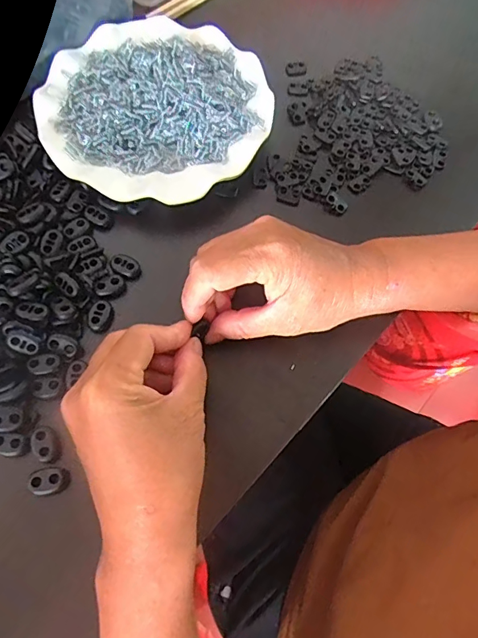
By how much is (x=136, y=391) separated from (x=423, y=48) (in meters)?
0.618

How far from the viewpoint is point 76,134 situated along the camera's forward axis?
352 mm

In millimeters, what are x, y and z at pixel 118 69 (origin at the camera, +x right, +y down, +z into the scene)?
(-100, -207, 376)

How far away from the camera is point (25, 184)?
33.6cm

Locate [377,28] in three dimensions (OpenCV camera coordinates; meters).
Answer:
(0.189, -0.396, 0.618)

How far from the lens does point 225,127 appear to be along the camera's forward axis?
0.358 m

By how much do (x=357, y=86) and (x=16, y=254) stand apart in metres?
0.319

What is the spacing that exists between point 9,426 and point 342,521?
0.814ft

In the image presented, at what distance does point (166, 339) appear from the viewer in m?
0.260

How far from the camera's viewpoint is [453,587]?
0.243m

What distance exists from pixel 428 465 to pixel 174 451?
0.198m

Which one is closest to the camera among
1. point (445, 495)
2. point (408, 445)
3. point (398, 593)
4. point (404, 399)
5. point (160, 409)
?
point (160, 409)

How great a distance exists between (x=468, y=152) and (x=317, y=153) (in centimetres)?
48.6

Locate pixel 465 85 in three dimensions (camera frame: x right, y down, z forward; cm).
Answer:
(30.9, -31.9, 61.8)

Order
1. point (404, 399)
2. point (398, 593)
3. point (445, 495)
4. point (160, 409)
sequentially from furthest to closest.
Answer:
1. point (404, 399)
2. point (445, 495)
3. point (398, 593)
4. point (160, 409)

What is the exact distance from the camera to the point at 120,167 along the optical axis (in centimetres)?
35.3

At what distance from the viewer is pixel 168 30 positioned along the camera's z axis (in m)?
0.397

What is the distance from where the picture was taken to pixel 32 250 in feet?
1.055

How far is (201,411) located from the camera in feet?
0.838

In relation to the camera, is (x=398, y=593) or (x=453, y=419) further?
(x=453, y=419)

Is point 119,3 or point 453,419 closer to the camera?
point 119,3

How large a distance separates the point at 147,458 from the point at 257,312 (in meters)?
0.112

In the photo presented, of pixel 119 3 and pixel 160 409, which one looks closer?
pixel 160 409
